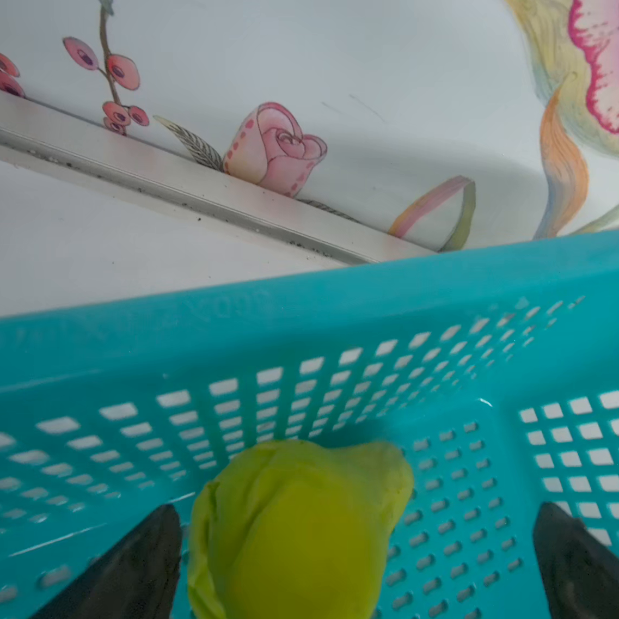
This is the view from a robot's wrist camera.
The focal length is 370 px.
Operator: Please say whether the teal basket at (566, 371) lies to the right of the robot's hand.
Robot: yes
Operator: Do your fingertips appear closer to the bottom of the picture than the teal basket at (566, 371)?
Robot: Yes.
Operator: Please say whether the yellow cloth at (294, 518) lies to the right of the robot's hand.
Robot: no
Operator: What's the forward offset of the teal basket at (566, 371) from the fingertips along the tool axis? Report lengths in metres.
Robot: 0.074 metres.
